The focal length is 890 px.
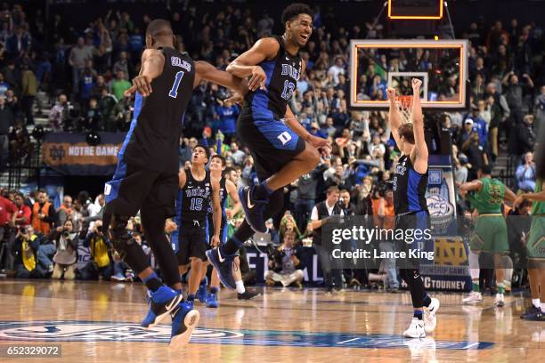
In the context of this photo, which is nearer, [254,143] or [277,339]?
[254,143]

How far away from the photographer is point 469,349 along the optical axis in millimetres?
8750

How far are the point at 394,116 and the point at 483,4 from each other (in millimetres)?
17584

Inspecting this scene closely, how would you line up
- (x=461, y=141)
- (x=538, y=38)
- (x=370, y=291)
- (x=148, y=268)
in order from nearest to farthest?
(x=148, y=268), (x=370, y=291), (x=461, y=141), (x=538, y=38)

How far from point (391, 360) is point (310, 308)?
513 centimetres

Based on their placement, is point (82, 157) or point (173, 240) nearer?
point (173, 240)

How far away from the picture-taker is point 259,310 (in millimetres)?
12453

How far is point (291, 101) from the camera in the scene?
827 inches

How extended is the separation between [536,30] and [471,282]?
35.7ft

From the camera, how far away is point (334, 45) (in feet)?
80.0

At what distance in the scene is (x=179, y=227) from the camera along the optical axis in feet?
41.4

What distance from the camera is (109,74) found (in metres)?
24.3

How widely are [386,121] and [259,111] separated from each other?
41.9 feet

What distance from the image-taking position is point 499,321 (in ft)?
37.9

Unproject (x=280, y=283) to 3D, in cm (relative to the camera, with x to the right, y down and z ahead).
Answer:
(16, 199, 1744)

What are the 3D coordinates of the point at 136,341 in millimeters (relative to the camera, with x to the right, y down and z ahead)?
(-1331, 1567, 8773)

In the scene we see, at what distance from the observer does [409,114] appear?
15703 mm

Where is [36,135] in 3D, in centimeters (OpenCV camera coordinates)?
(-575, -112, 2184)

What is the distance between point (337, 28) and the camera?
26.9m

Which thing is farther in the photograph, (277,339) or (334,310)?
(334,310)

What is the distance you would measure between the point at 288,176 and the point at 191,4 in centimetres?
2169

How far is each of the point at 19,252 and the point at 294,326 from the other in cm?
986

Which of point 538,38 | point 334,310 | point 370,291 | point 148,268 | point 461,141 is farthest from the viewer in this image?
point 538,38
